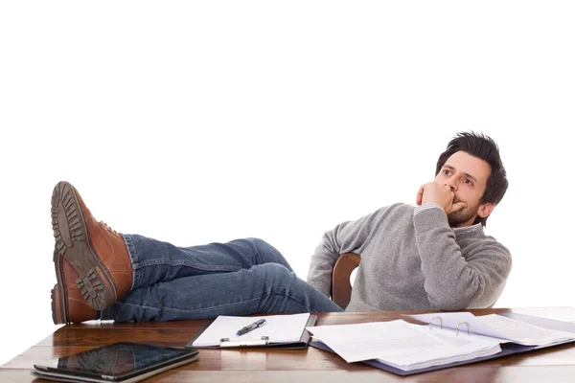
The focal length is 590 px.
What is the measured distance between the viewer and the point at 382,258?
210 cm

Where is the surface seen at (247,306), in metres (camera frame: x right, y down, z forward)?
(-0.11, 0.32, 1.67)

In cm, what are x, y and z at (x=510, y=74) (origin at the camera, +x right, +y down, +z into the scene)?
(125, -66, 334)

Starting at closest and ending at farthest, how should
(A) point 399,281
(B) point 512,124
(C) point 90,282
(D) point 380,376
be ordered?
(D) point 380,376
(C) point 90,282
(A) point 399,281
(B) point 512,124

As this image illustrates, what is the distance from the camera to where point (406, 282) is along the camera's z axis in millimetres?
2043

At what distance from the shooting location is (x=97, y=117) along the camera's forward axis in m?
3.32

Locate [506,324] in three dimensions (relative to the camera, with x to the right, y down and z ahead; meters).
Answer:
(0.53, 0.32, 1.44)

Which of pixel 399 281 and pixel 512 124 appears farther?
pixel 512 124

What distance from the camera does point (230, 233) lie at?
11.1 feet

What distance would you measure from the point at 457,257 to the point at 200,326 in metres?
0.80

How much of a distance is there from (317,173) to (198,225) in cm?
73

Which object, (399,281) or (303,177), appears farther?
(303,177)

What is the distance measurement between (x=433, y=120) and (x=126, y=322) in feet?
7.55

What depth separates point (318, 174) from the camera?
3387 mm

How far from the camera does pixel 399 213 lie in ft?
7.21

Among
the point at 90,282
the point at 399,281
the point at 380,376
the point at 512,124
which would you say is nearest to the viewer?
the point at 380,376

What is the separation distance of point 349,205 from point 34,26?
78.5 inches

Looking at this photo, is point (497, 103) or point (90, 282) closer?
point (90, 282)

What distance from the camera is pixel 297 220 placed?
132 inches

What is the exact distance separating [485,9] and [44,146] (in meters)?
2.58

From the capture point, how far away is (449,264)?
1787mm

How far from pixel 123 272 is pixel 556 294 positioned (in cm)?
261

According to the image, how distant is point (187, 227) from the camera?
132 inches
